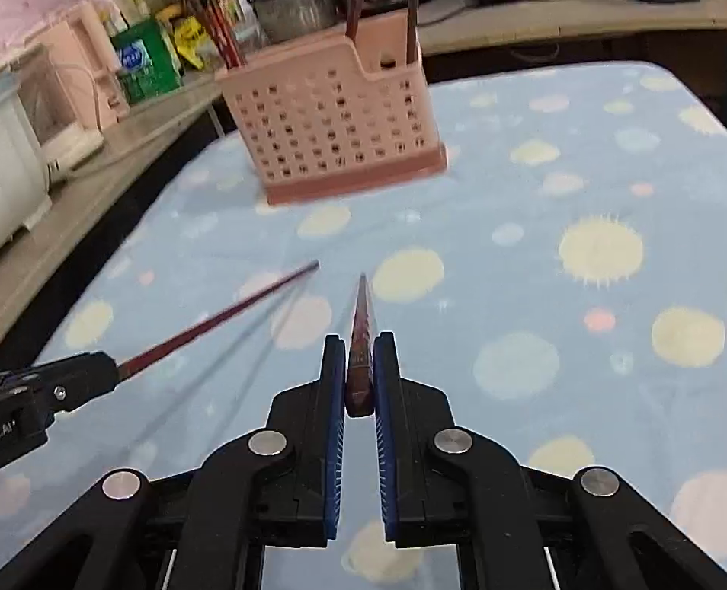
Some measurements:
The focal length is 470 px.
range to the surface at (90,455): 29.4 centimetres
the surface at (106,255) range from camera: 55.6 centimetres
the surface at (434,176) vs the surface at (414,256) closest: the surface at (414,256)
